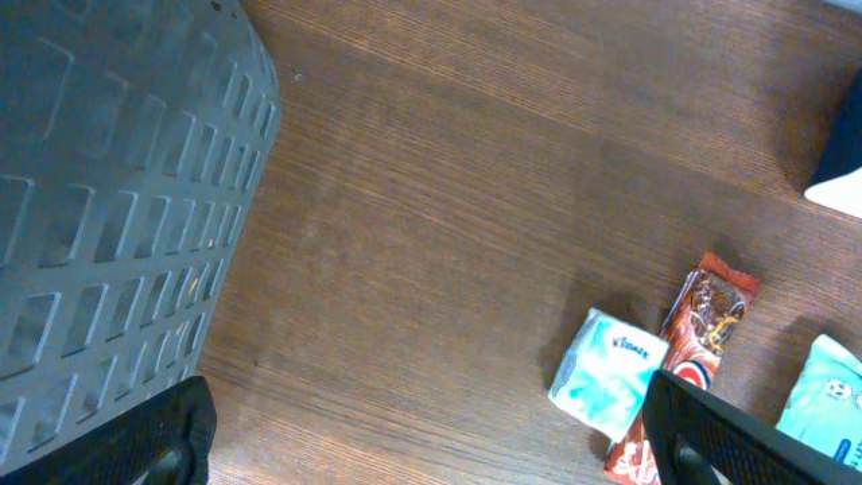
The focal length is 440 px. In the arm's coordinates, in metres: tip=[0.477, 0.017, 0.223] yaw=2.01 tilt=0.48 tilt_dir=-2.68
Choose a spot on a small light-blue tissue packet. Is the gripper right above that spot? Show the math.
Small light-blue tissue packet: at (614, 354)
Where the gripper would land: (434, 295)
Error right in the image ≈ 0.123 m
Error up in the image ≈ -0.035 m
Image right, in the arm's axes = (cos(yaw), sin(yaw)) = (cos(2.01), sin(2.01)) = (-0.425, 0.905)
Image up, in the arm's axes = (-sin(yaw), cos(yaw)) = (-0.905, -0.425)
Move = error right · image right + error up · image up = 0.123 · (-0.425, 0.905) + (-0.035) · (-0.905, -0.425) = (-0.021, 0.126) m
Goal = tip + move = (0.477, 0.017) + (-0.021, 0.126) = (0.456, 0.143) m
Distance to move = √((-0.021)² + 0.126²) = 0.128 m
Lined up (within 0.02 m)? 0.128 ≥ 0.02, so no
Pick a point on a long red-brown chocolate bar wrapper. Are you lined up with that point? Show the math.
Long red-brown chocolate bar wrapper: at (719, 290)
Where the gripper would land: (434, 295)
Error right in the image ≈ 0.196 m
Error up in the image ≈ 0.008 m
Image right, in the arm's axes = (cos(yaw), sin(yaw)) = (cos(2.01), sin(2.01)) = (-0.425, 0.905)
Image up, in the arm's axes = (-sin(yaw), cos(yaw)) = (-0.905, -0.425)
Move = error right · image right + error up · image up = 0.196 · (-0.425, 0.905) + 0.008 · (-0.905, -0.425) = (-0.091, 0.174) m
Goal = tip + move = (0.477, 0.017) + (-0.091, 0.174) = (0.386, 0.191) m
Distance to move = √((-0.091)² + 0.174²) = 0.196 m
Lined up (within 0.02 m)? 0.196 ≥ 0.02, so no
